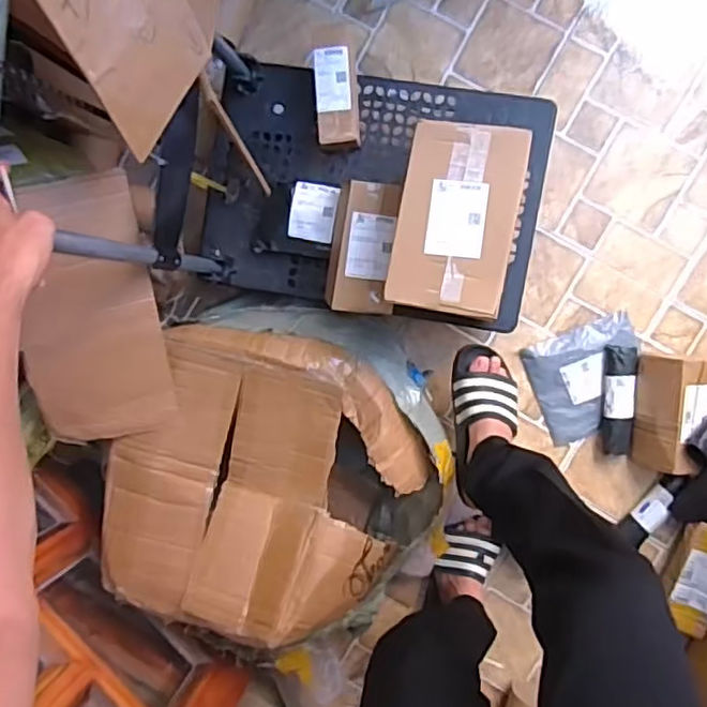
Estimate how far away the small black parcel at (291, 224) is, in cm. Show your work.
Edge pixels: (260, 213), (334, 225)
Actual span ≈ 13.0 cm
Span in the image = √((334 − 260)² + (225 − 213)²) = 75 px
Focal length ≈ 680 px
Depth = focal length × actual span / span in the image = 680 × 13.0 / 75 = 117.9 cm
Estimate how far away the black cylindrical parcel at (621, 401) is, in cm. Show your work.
Edge pixels: (622, 346), (615, 456)
Actual span ≈ 20.2 cm
Span in the image = √((622 − 615)² + (456 − 346)²) = 110 px
Depth = focal length × actual span / span in the image = 680 × 20.2 / 110 = 124.9 cm
